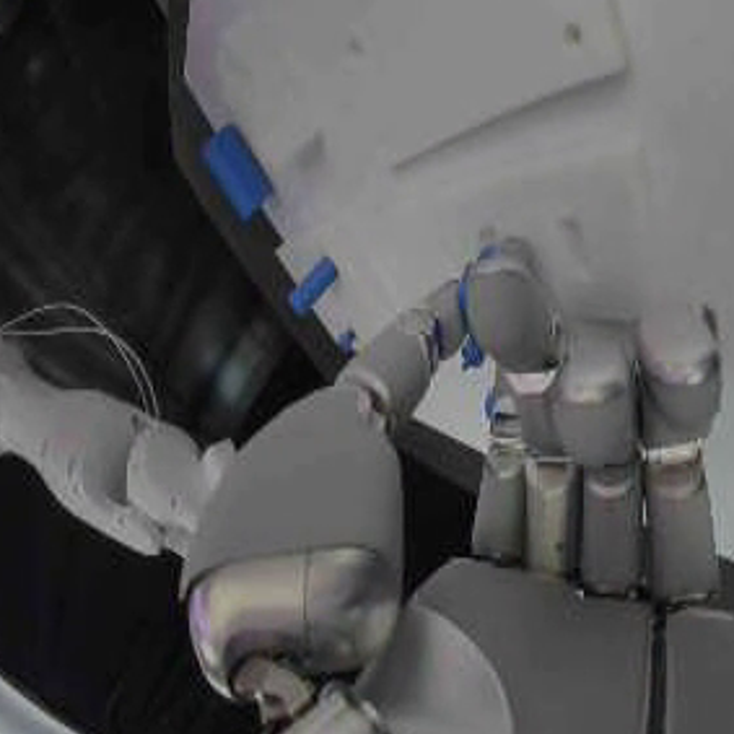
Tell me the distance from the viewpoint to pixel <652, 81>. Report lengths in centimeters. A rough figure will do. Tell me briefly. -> The distance between the lens and pixel <652, 81> is 5 cm.
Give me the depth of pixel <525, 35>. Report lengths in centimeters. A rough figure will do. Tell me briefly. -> In this image, the depth of pixel <525, 35> is roughly 7 cm.
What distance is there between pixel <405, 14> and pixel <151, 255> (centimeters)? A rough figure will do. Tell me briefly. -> Going straight from pixel <405, 14> to pixel <151, 255> covers 67 cm.
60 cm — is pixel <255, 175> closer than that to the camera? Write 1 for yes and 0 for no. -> 1
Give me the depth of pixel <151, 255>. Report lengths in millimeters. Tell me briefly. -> Looking through the camera, pixel <151, 255> is about 609 mm away.
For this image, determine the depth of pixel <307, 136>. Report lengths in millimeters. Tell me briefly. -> From the viewpoint of this photo, pixel <307, 136> is 174 mm away.
